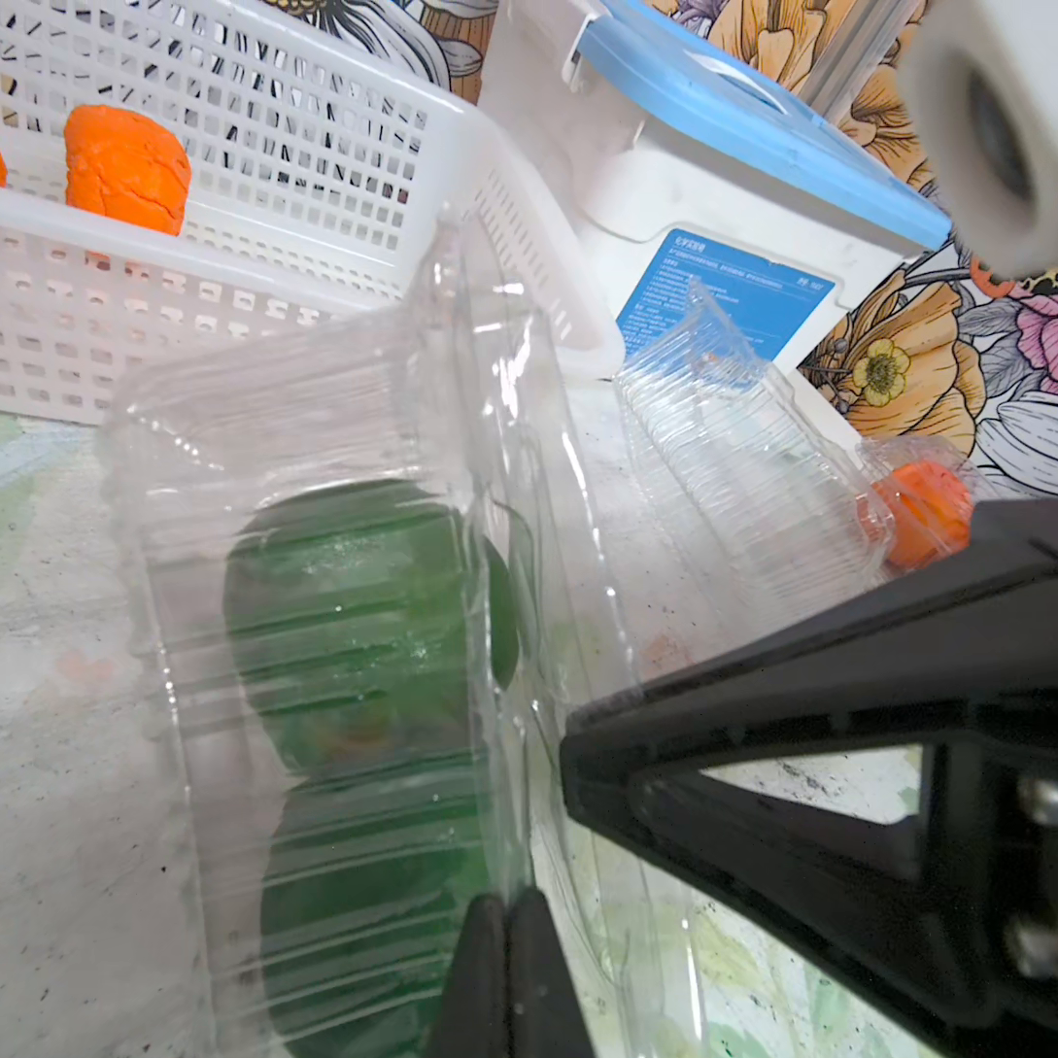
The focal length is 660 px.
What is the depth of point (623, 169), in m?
0.358
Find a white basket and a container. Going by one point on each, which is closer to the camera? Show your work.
White basket: pixel (13, 313), depth ≈ 21.3 cm
Container: pixel (705, 184), depth ≈ 37.6 cm
Compare the depths: 21.3 < 37.6
Closer to the camera: white basket
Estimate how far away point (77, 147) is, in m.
0.296
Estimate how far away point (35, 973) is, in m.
0.162
